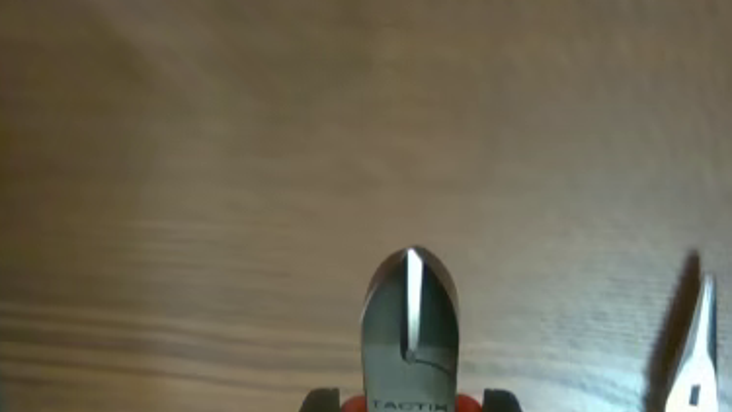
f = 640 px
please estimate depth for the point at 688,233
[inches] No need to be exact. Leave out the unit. 9
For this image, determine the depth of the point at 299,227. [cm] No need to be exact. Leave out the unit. 24
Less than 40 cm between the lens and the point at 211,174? Yep
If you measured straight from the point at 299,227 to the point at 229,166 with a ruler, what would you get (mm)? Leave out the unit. 35
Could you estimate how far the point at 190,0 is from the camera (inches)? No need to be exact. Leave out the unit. 9
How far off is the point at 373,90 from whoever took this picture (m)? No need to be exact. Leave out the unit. 0.23
